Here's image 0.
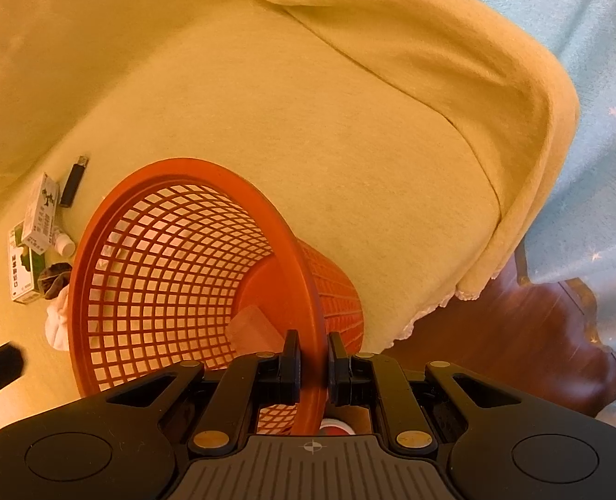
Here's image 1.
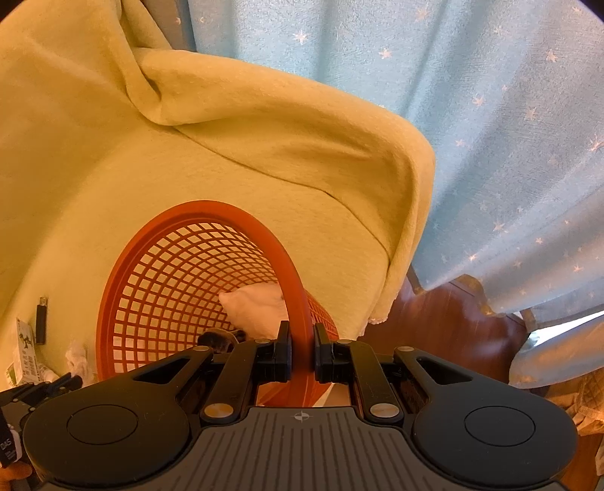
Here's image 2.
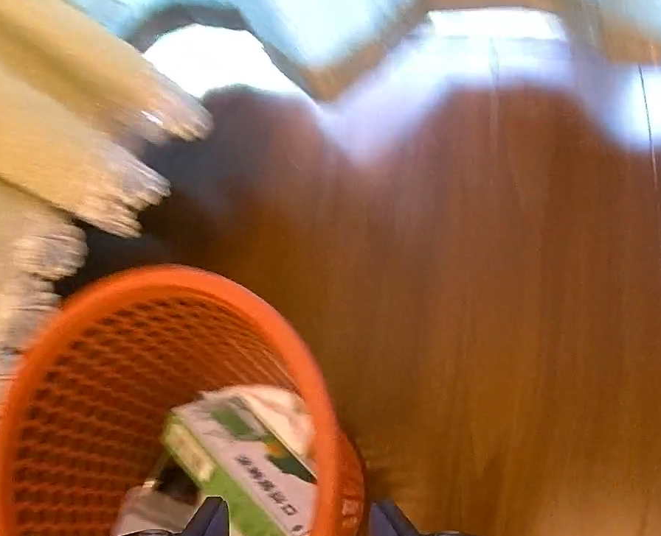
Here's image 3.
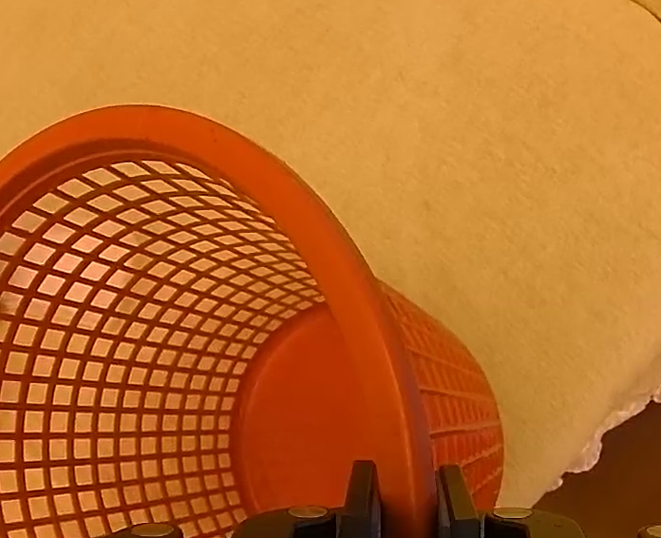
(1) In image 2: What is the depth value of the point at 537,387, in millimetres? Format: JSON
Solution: {"result_mm": 370}
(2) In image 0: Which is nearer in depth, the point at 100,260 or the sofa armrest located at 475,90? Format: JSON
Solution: {"result": "point at 100,260"}
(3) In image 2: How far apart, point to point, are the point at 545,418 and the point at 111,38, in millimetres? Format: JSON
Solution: {"result_mm": 422}
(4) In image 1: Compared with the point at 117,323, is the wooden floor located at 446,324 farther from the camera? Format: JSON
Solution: {"result": true}
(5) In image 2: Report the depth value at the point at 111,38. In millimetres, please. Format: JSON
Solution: {"result_mm": 366}
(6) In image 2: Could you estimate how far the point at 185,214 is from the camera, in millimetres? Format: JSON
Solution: {"result_mm": 532}
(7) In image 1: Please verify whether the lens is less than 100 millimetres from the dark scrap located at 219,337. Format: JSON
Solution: {"result": false}
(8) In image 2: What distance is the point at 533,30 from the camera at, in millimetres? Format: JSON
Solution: {"result_mm": 478}
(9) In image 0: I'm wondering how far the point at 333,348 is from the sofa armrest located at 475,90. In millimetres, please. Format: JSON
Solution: {"result_mm": 372}
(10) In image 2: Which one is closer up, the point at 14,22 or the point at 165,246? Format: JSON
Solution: {"result": "point at 14,22"}
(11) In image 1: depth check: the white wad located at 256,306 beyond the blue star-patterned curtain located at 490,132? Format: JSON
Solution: {"result": false}
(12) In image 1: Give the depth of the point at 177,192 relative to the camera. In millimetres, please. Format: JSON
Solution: {"result_mm": 423}
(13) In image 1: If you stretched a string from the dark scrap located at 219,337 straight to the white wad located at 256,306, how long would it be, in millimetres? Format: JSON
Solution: {"result_mm": 50}
